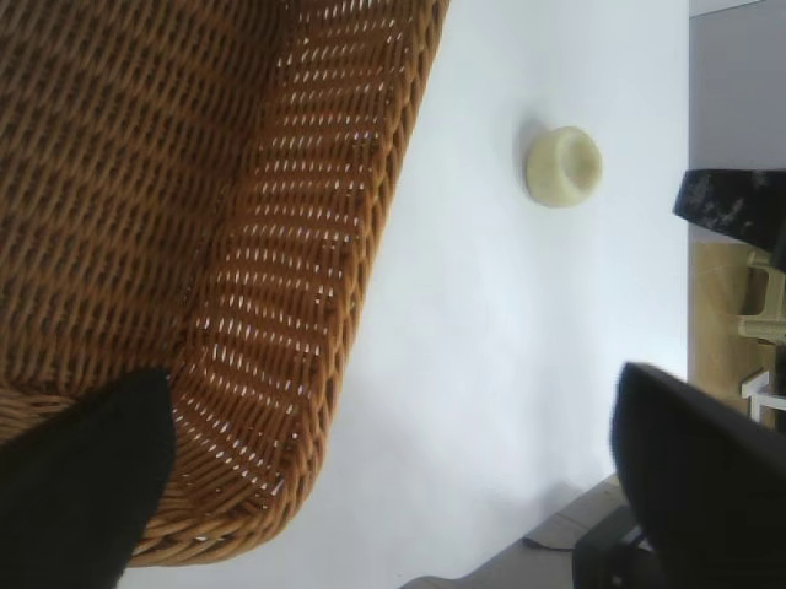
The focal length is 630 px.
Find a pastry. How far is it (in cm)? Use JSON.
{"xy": [564, 166], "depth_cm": 46.2}
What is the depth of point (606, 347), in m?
0.58
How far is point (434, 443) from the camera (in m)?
0.43
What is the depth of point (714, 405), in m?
0.10
